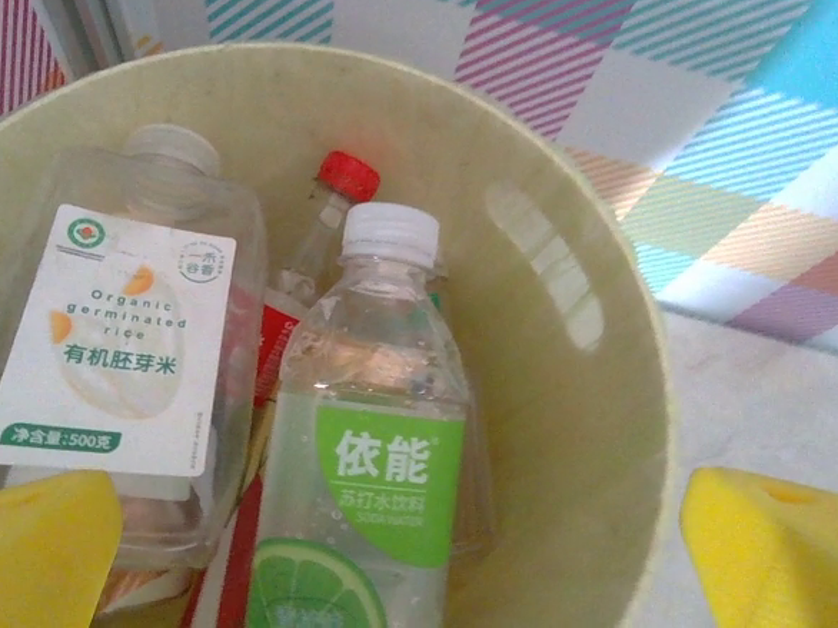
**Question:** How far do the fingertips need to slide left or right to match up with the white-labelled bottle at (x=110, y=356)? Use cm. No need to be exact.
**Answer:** 9 cm to the left

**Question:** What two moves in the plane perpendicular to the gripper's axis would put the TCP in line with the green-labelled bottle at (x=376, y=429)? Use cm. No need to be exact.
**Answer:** 1 cm to the left and 3 cm down

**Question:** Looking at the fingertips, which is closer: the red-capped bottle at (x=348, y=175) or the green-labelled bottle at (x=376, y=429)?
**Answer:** the green-labelled bottle

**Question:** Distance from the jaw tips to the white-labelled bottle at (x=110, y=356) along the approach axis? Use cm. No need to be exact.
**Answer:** 8 cm

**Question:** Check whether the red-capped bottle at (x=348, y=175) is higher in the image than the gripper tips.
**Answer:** yes

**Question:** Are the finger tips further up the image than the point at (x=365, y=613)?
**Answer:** yes

